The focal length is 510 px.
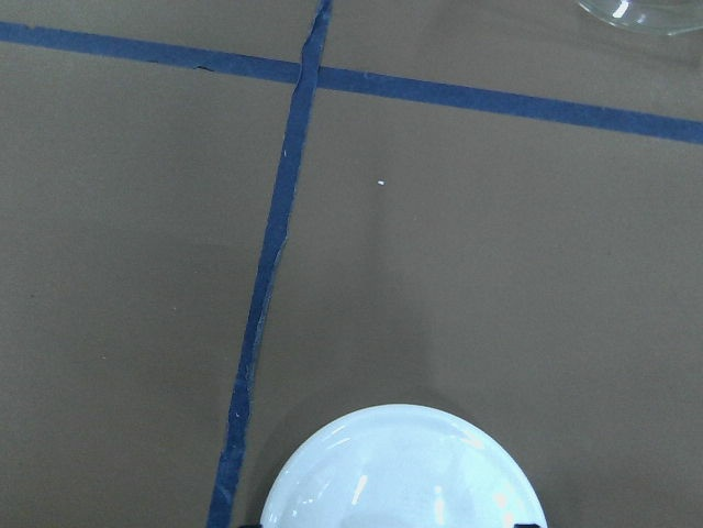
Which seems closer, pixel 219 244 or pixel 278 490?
pixel 278 490

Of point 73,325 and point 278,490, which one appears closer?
point 278,490

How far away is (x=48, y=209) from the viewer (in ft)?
0.74

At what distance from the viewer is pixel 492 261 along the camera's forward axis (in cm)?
21.2

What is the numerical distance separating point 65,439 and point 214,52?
0.18 meters

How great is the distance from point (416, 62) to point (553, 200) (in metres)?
0.08

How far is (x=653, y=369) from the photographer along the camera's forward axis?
8.00 inches

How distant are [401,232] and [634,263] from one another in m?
0.10

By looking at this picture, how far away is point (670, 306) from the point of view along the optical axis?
0.21m

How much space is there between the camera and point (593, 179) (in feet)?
0.70

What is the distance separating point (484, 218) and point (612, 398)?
88mm

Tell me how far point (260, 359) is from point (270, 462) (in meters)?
0.04

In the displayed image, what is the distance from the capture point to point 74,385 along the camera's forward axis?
0.707 ft

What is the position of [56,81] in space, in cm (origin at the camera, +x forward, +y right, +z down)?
(23.3, -13.5, -8.5)

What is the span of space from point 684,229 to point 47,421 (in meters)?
0.28

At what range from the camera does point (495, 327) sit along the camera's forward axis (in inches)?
8.21

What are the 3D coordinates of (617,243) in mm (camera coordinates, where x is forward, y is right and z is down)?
(210, 109, -10)

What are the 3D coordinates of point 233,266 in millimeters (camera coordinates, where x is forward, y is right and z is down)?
(218, -51, 0)

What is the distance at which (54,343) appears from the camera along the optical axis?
0.716ft

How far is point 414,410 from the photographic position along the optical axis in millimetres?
200

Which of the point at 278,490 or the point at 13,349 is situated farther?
the point at 13,349
